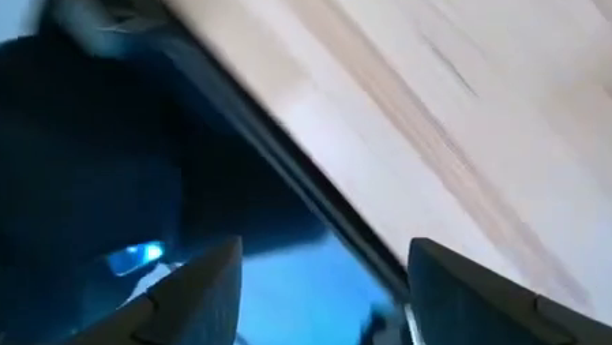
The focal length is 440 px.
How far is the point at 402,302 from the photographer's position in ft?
1.140

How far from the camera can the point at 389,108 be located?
28.3 cm

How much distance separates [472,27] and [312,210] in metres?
0.176

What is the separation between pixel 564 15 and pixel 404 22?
7.9 centimetres

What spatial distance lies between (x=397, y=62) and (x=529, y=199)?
11.4cm

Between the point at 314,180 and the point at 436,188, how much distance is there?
90mm

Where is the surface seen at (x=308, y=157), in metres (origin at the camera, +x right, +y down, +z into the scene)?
(0.002, -0.011, 0.331)

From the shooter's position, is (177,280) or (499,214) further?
(499,214)

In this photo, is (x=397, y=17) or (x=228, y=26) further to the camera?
(x=228, y=26)

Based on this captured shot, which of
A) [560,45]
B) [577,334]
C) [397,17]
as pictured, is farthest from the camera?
[397,17]

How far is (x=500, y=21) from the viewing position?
23.2 centimetres

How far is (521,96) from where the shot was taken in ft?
0.801

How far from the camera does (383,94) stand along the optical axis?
0.920 ft

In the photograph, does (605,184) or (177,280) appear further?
(605,184)

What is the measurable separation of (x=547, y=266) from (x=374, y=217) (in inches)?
4.52

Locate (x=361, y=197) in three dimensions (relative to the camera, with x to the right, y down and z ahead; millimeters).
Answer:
(40, 18, 326)

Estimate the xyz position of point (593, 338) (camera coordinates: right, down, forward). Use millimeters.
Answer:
(40, 23, 63)

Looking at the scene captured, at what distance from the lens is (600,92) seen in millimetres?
226

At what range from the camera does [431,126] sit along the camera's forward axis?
27.5 cm

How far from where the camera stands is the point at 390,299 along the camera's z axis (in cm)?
35.1

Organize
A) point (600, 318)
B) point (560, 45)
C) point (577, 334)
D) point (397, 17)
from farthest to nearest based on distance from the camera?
point (600, 318) > point (397, 17) > point (560, 45) > point (577, 334)

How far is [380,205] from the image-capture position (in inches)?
12.63

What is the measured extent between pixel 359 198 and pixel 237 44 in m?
0.141
